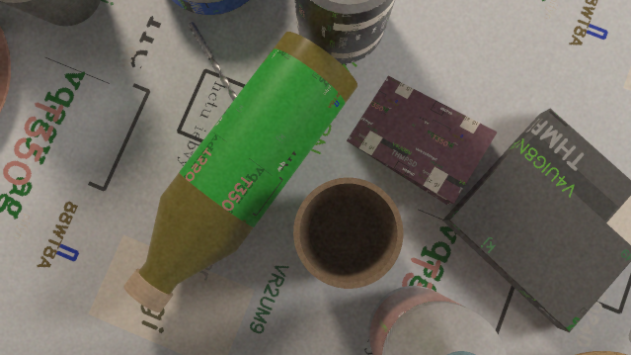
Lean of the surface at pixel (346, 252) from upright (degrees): 90
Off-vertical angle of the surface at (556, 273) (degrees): 90
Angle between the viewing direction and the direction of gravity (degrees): 4
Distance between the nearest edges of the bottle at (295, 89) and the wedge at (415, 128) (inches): 0.9
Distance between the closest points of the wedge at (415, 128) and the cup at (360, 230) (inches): 1.1
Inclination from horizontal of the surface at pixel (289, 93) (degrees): 2
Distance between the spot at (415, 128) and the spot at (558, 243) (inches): 4.9
